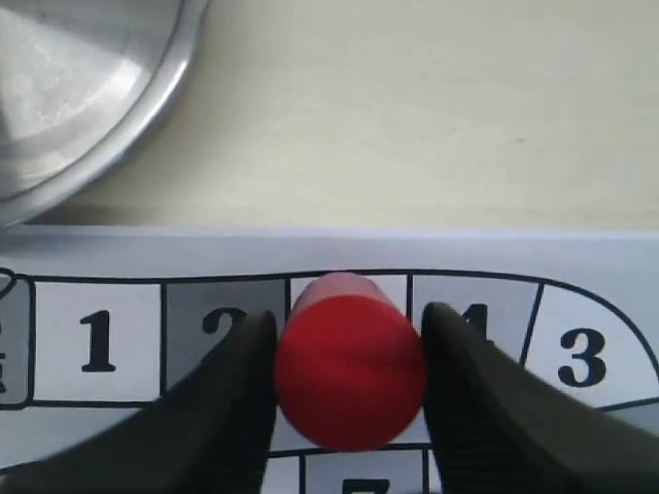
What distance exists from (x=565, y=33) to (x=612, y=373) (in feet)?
0.43

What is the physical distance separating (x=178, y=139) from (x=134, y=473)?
0.504ft

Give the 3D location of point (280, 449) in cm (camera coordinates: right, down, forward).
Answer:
(-1.8, 8.3, 19.0)

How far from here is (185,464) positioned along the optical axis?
0.186ft

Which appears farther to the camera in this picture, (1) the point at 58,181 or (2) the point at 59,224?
(2) the point at 59,224

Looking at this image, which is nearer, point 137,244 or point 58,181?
point 58,181

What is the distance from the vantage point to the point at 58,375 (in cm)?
18.6

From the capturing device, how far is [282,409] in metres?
0.11

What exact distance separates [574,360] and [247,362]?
0.501ft

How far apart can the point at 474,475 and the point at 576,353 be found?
0.438 feet

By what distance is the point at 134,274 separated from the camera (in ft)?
0.62

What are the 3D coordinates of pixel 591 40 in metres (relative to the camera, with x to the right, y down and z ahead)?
(0.103, -0.073, 0.201)

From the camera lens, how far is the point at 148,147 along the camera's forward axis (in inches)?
7.53

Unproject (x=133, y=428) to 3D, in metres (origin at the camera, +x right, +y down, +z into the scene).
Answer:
(-0.026, 0.027, 0.068)

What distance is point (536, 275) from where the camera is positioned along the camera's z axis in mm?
195

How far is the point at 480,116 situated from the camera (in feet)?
0.65

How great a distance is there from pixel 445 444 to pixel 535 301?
0.364 ft

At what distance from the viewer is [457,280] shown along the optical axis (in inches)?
7.62

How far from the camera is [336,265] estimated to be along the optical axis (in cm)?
19.2

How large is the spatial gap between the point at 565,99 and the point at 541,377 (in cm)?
10.7
